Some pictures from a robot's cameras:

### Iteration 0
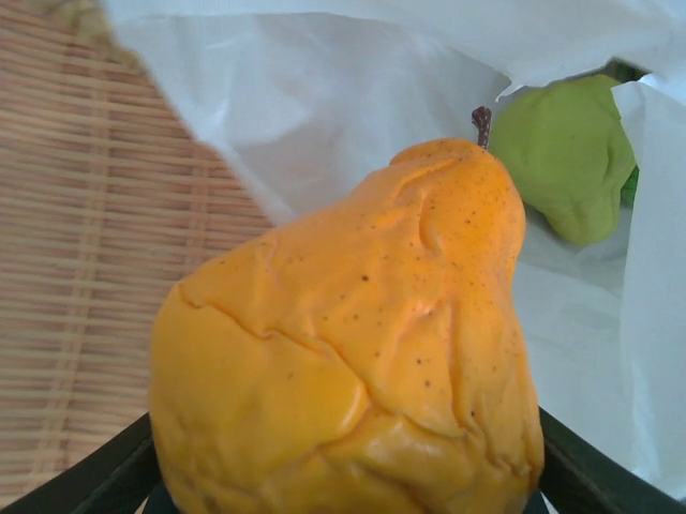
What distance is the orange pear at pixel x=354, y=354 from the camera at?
approx. 0.06 meters
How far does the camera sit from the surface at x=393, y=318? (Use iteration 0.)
approx. 0.06 meters

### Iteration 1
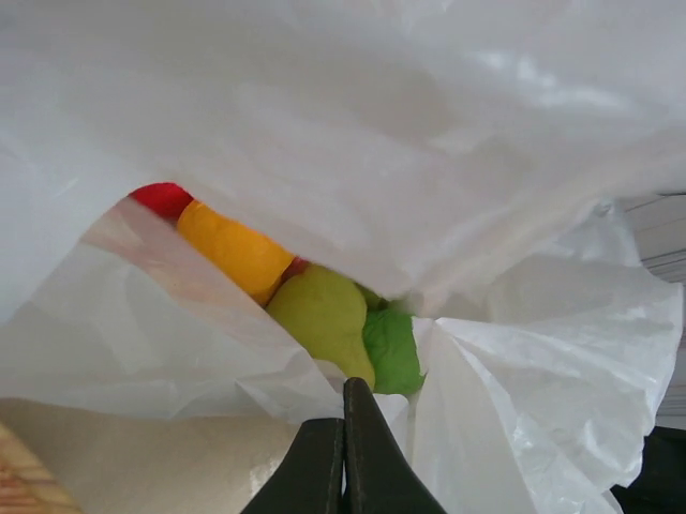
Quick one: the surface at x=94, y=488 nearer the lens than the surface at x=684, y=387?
yes
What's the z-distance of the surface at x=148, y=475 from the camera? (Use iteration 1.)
approx. 0.23 meters
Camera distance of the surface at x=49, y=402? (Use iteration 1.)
approx. 0.21 meters
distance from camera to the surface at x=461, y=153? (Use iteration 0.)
approx. 0.09 meters
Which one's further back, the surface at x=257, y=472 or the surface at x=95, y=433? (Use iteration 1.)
the surface at x=257, y=472
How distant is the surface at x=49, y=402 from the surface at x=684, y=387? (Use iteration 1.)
approx. 0.75 meters
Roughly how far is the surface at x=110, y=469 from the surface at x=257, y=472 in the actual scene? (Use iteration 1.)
approx. 0.09 meters
